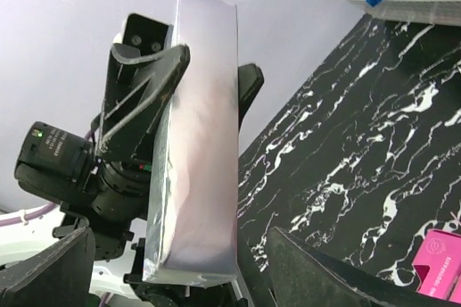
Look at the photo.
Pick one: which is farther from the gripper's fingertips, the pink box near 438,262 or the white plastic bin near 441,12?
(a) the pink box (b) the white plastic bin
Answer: b
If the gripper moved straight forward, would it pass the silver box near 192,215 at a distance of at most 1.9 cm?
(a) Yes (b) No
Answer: a
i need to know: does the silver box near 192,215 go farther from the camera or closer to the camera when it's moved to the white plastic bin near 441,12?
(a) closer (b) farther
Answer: b
